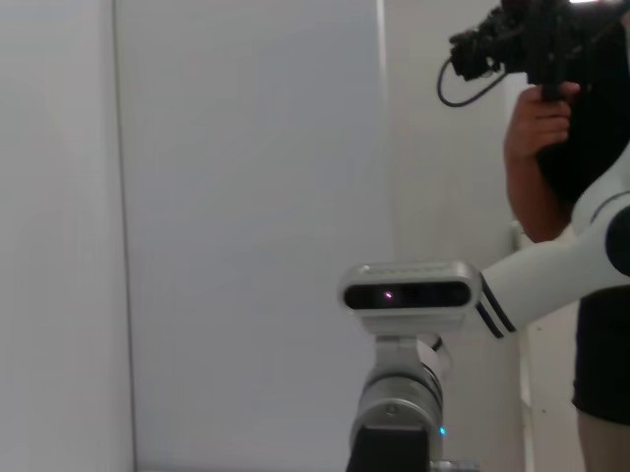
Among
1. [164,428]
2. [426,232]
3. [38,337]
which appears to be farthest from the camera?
[426,232]

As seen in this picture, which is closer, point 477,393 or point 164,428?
point 164,428

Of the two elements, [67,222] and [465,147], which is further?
[465,147]

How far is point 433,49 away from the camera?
1.32 meters

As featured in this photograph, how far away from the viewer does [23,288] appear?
648 mm

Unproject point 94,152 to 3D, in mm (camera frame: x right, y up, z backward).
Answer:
(-278, 111, -783)

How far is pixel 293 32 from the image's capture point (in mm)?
786

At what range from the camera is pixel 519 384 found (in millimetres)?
1467

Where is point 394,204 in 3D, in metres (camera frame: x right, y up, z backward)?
(0.111, 0.045, -0.777)

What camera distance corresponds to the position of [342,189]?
788 mm

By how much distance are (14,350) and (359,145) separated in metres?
0.47

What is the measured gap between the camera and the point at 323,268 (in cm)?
79.8

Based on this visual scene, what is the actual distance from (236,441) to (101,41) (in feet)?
1.87

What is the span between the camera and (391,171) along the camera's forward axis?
0.78 metres

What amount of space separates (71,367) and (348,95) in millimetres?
483

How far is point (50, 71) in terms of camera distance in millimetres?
701

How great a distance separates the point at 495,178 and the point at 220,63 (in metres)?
0.83
